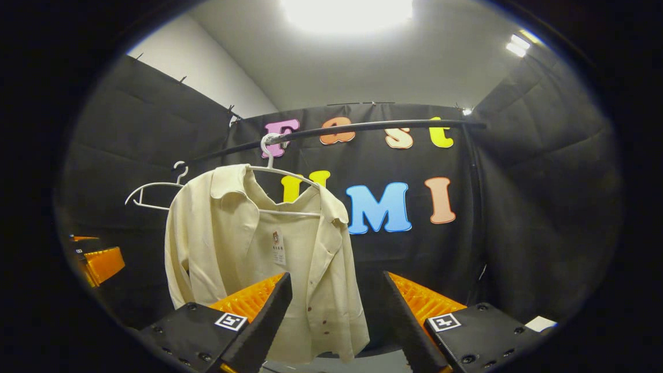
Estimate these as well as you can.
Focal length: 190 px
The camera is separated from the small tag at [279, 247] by 349 mm.
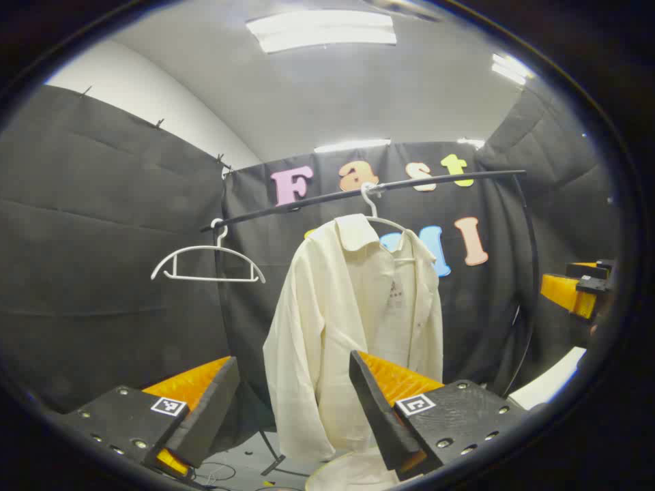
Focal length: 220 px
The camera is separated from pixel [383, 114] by 2097 mm.
